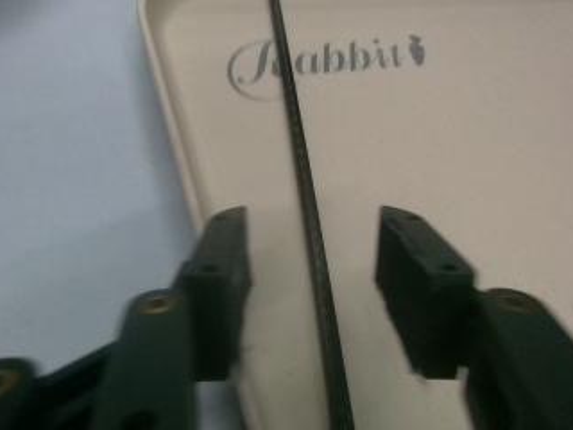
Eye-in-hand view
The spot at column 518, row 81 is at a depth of 199 mm.
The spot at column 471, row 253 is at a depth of 148 mm.
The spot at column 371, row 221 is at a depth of 143 mm.
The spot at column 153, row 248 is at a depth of 121 mm.
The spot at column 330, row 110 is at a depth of 160 mm.
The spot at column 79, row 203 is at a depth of 120 mm.
